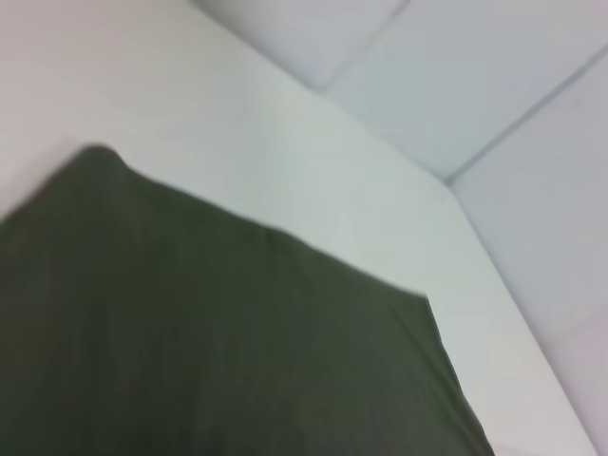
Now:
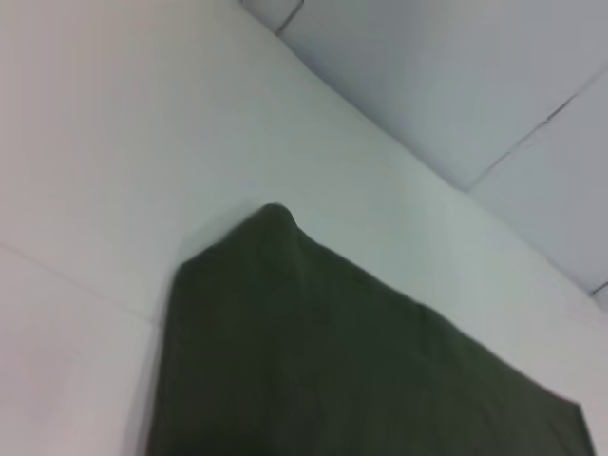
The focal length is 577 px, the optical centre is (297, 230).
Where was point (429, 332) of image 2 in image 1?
[277, 254]
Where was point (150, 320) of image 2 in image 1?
out of view
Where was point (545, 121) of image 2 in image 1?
[396, 16]
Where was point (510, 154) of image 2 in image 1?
[365, 53]
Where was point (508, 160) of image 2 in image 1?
[364, 58]
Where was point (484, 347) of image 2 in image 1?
[333, 257]
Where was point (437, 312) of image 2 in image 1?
[286, 230]
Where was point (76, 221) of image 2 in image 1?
out of view
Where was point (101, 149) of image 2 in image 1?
out of view
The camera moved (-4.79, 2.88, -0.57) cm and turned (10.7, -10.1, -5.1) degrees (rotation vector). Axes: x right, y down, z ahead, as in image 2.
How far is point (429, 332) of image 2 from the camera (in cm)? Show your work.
Same point in image 1: (277, 254)
Lens distortion: small
With the camera's turn undone = (277, 254) rotated by (-10.7, 10.1, 5.1) degrees = (373, 368)
Shift in x = 373 − 429 = -56 px
Pixels from centre = 373 − 297 = 76 px
Depth = (focal length × move right − pixels from centre × move ahead) / shift = (577 × (-4.79) − 76 × (-0.57)) / (-56) = (-2763.83 − (-43.32)) / (-56) = -2720.51 / (-56) = 48.6 cm
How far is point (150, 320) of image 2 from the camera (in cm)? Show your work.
Same point in image 1: out of view, so can't triangulate
Depth by eye ≈ 29.5 cm
